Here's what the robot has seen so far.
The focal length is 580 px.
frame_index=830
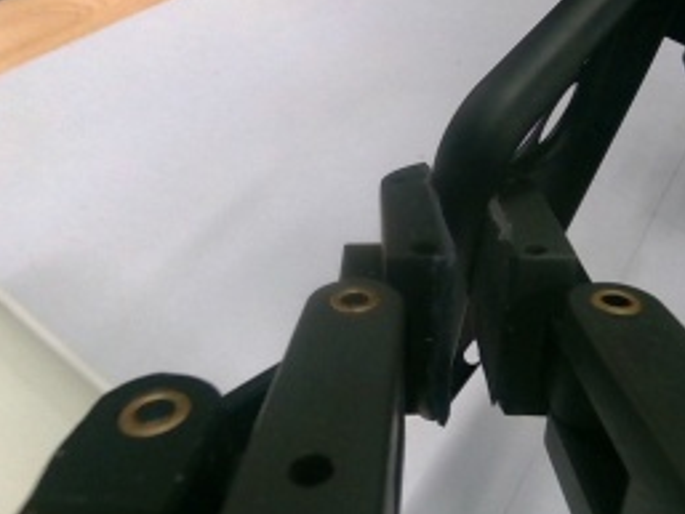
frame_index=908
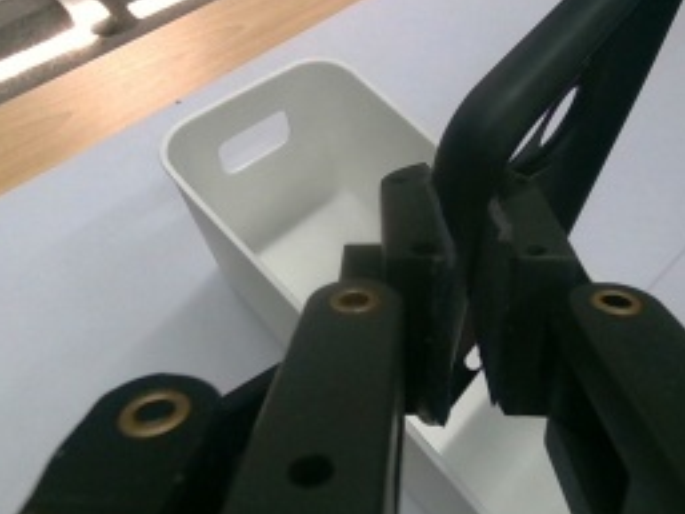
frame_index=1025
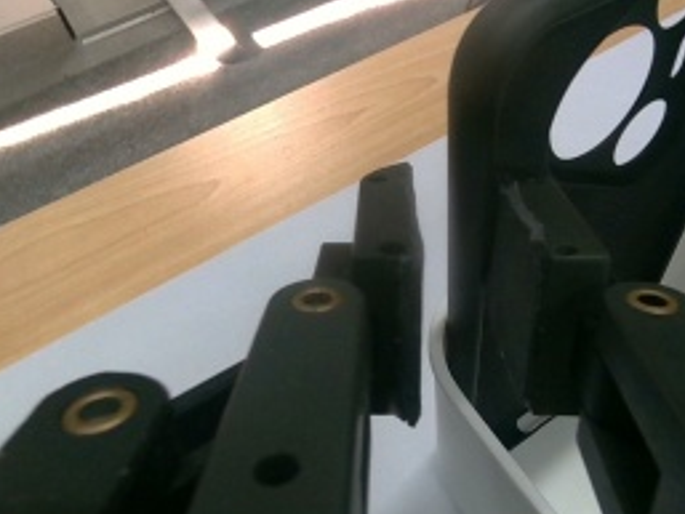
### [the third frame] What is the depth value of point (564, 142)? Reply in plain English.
Along the camera's viewing axis, point (564, 142) is 283 mm out.

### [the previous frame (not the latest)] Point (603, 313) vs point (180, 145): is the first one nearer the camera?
Yes

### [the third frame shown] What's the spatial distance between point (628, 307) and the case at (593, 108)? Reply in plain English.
A string stretched from point (628, 307) to the case at (593, 108) would measure 256 mm.

